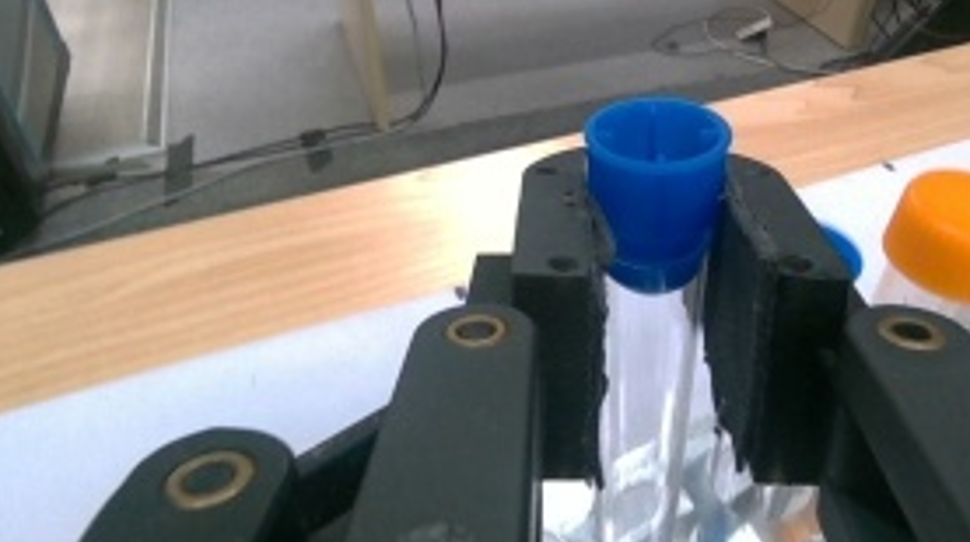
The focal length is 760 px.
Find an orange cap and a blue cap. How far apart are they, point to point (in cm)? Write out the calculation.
Orange cap: pixel (968, 232), depth: about 10.9 cm
Blue cap: pixel (656, 138), depth: about 11.9 cm
Offset in the image plane: about 4.6 cm
Depth offset = 11.9 - 10.9 = 1.0 cm
Distance = sqrt(offset in the image plane^2 + depth offset^2) = sqrt(4.6^2 + 1.0^2) = 4.7 cm
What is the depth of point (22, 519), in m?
0.210
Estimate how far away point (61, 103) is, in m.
1.528
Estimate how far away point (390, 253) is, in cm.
32.0
